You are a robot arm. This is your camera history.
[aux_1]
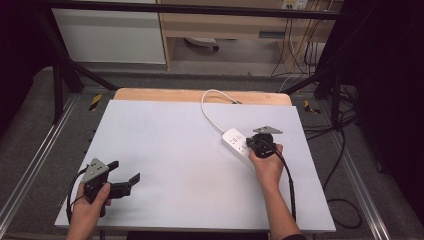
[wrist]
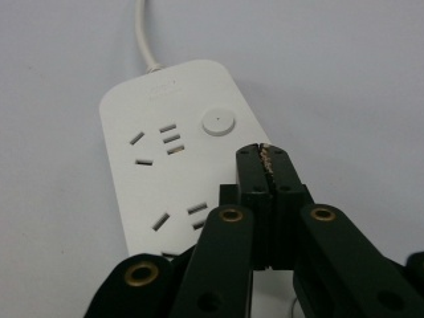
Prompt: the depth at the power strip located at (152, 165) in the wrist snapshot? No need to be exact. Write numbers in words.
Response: Five inches.

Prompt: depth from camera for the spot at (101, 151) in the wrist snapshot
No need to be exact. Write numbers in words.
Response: Seven inches.

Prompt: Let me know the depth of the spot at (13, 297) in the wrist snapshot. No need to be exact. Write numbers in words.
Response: Five inches.

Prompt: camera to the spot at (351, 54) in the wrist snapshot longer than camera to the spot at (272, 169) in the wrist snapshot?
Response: Yep.

